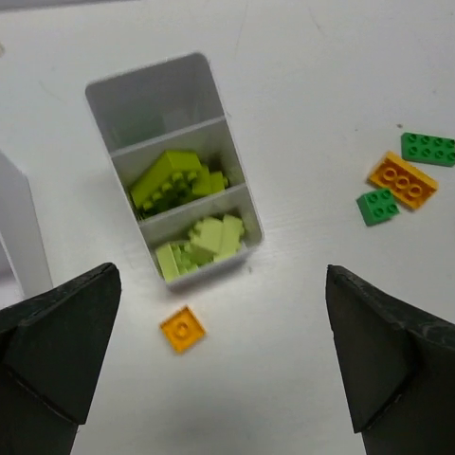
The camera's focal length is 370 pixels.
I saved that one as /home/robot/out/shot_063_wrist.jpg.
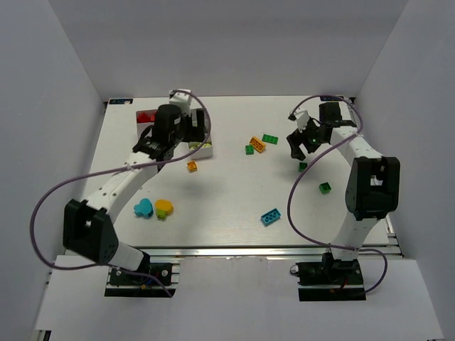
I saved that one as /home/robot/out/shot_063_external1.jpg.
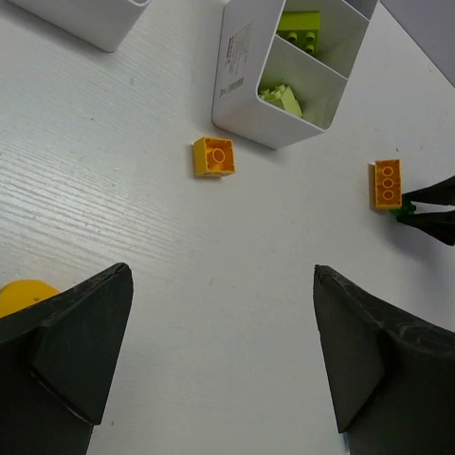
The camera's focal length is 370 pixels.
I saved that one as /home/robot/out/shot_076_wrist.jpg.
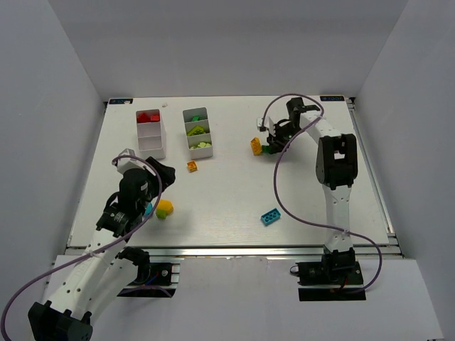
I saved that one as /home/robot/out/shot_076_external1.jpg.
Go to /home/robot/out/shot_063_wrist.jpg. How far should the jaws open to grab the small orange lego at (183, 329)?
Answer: 3.2 cm
